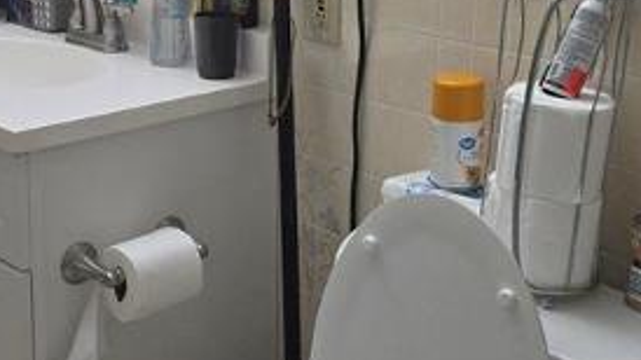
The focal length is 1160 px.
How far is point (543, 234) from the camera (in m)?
1.290
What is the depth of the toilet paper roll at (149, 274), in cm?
156.3
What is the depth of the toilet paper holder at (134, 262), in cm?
158.0
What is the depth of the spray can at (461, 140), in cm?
144.0
